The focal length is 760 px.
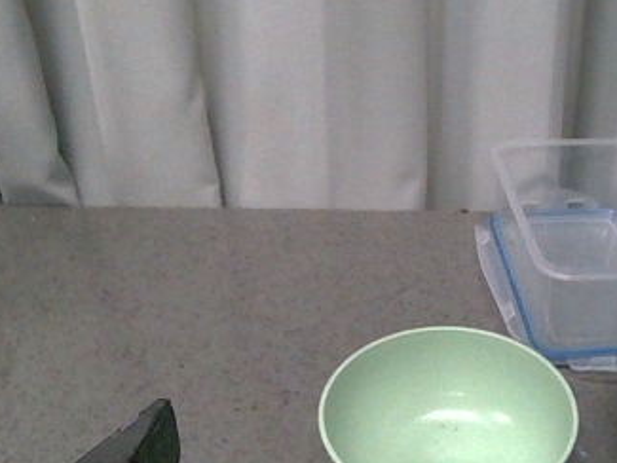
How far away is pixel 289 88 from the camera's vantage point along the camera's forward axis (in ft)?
2.131

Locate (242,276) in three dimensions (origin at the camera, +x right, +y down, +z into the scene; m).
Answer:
(-0.052, 0.036, 0.619)

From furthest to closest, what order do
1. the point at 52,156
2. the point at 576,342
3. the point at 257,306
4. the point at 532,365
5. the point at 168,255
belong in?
the point at 52,156
the point at 168,255
the point at 257,306
the point at 576,342
the point at 532,365

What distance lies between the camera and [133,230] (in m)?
0.704

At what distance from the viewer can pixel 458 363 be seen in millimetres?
440

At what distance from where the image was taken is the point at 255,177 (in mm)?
699

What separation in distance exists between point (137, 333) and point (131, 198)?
0.196 meters

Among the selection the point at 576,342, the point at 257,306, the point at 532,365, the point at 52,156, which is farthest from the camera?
the point at 52,156

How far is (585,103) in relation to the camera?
64.6 centimetres

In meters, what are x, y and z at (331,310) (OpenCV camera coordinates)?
(0.018, 0.059, 0.564)

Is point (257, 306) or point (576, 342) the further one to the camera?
point (257, 306)

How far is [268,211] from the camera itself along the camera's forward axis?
711 millimetres

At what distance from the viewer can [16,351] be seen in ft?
1.837

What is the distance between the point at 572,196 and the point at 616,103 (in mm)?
89

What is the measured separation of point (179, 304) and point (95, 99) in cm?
20.7

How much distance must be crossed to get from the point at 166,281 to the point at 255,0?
9.23 inches

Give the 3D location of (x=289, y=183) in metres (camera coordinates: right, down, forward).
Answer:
(-0.016, -0.044, 0.699)

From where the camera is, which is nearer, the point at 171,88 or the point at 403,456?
the point at 403,456

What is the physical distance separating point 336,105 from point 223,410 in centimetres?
28.5

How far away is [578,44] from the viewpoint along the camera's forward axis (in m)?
0.620

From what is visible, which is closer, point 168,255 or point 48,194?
point 168,255

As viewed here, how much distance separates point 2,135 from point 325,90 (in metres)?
0.286

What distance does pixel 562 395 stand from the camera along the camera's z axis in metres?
0.388
